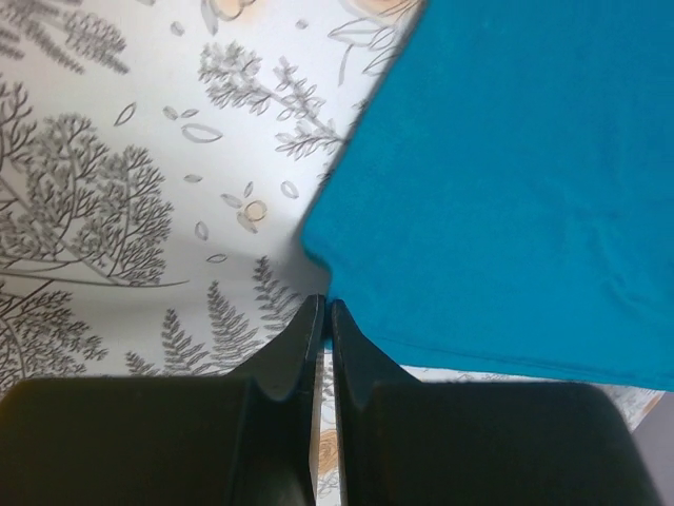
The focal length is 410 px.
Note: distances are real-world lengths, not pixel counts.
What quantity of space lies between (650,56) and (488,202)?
4.40 inches

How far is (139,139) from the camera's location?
0.379 ft

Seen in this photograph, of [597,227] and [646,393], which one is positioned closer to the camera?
[597,227]

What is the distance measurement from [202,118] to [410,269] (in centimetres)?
11.5

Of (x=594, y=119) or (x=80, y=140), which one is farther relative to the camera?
(x=594, y=119)

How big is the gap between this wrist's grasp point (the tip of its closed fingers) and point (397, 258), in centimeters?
5.3

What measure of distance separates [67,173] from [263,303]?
81 mm

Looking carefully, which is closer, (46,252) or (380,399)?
(380,399)

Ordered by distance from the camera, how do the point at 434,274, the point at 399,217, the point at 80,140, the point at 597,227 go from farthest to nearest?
the point at 597,227, the point at 434,274, the point at 399,217, the point at 80,140

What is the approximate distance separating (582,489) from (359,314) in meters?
0.17

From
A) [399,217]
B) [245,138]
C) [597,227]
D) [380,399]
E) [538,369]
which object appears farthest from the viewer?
[538,369]

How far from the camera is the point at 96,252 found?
0.407 ft

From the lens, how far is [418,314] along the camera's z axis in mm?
212

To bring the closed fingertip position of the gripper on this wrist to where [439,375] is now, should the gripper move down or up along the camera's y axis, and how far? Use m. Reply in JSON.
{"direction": "down", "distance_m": 0.055}

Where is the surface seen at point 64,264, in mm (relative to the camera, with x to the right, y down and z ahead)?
(-78, 2, 121)

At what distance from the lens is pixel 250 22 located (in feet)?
0.38

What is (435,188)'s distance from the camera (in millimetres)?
180

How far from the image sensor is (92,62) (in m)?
0.10

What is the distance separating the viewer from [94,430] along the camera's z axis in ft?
0.10

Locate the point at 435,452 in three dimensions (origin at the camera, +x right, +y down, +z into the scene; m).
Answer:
(0.008, 0.014, 0.029)

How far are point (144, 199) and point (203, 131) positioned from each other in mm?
27

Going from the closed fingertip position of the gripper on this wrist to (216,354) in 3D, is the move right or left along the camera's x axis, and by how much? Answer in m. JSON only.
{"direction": "left", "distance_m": 0.043}

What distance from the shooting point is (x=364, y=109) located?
0.478 feet

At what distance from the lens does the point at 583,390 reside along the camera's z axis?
3.3 cm

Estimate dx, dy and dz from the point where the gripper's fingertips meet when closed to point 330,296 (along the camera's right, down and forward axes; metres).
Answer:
(0.002, -0.001, 0.027)

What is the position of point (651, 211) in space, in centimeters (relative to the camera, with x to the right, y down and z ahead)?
(22.4, -3.2, 28.3)

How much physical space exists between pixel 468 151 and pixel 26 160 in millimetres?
159
